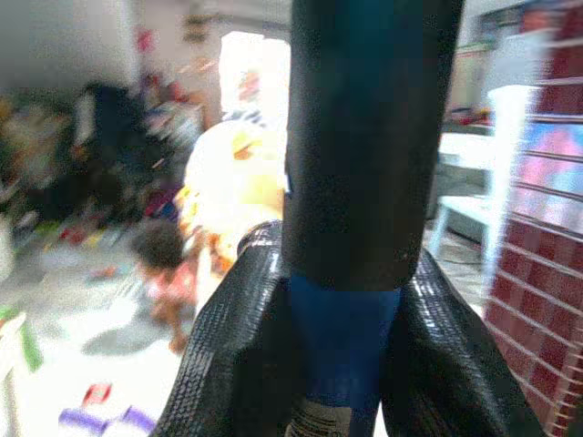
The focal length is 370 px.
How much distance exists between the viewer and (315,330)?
61mm

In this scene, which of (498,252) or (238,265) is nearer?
(238,265)

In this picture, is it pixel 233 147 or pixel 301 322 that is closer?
pixel 301 322

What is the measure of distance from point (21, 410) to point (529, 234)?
3.855 feet

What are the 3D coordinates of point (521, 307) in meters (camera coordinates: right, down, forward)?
(0.357, 0.151, 0.572)

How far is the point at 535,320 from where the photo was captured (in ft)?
1.802

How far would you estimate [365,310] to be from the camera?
59 mm

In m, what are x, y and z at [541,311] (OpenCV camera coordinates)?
(0.366, 0.149, 0.540)

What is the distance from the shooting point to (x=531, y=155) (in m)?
0.562

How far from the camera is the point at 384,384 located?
0.219 feet

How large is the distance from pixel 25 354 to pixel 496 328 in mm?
1053

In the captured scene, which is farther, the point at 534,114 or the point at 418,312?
the point at 534,114

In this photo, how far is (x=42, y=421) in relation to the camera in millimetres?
1051

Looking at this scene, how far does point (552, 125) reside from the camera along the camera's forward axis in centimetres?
52.7

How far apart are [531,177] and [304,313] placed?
24.32 inches

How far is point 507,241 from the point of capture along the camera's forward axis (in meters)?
0.597

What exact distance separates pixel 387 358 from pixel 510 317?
25.16 inches

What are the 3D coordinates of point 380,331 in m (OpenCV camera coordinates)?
(0.015, 0.020, 0.061)

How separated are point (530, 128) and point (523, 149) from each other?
0.106 ft

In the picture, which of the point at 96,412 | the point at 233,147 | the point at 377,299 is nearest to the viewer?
the point at 377,299

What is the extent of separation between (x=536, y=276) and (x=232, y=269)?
0.612 meters

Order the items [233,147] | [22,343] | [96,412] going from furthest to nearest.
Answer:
[233,147] > [96,412] > [22,343]

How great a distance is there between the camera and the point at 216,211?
1234mm
